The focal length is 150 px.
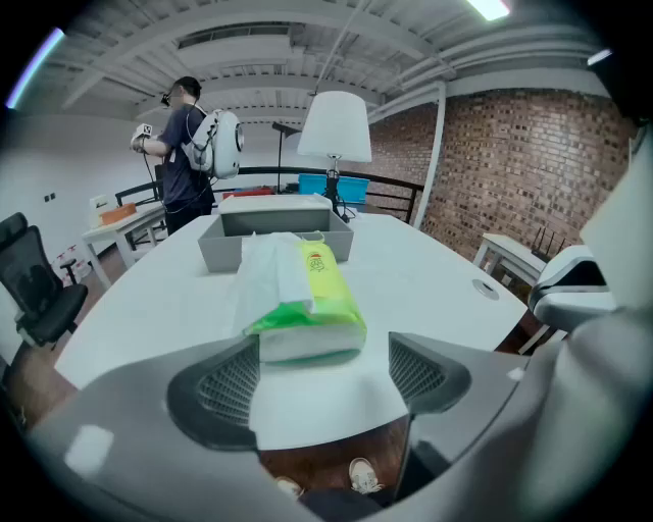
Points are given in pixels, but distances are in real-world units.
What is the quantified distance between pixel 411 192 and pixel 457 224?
0.97 m

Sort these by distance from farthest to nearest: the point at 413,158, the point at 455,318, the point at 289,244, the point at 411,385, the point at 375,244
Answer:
the point at 413,158
the point at 375,244
the point at 455,318
the point at 289,244
the point at 411,385

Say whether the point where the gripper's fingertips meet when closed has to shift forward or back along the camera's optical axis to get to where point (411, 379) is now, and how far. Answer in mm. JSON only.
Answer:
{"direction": "back", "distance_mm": 48}

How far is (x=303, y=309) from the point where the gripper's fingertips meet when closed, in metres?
0.03

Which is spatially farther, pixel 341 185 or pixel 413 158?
pixel 413 158

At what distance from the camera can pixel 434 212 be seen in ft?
6.48

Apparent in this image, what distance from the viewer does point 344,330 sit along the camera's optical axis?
0.11 metres

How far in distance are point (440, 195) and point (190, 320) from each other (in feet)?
8.68

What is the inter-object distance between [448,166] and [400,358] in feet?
8.51

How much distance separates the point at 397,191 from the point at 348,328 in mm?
3132

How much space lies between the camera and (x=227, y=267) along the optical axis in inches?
8.21

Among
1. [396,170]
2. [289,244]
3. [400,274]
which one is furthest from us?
[396,170]

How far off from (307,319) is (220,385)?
6.6cm

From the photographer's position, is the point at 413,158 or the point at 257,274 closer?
the point at 257,274

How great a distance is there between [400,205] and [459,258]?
2582mm

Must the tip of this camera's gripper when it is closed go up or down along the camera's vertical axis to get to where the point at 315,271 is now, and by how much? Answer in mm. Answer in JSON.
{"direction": "up", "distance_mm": 45}

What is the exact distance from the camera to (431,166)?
1.77 m

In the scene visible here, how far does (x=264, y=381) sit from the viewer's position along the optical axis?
0.324ft

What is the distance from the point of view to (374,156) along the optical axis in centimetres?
332.2

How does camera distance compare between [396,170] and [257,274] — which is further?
[396,170]

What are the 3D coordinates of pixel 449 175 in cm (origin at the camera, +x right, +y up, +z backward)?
(166.7, 115.2, -160.9)

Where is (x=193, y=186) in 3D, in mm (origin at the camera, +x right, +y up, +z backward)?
(-774, 432, -674)

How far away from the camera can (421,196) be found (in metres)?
2.13

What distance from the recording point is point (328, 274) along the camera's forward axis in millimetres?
116

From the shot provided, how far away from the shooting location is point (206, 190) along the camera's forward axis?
0.77 meters

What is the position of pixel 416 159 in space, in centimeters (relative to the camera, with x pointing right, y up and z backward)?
(154.5, 173.6, -214.5)

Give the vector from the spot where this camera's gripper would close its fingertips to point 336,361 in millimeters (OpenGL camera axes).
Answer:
(0, -36, -11)
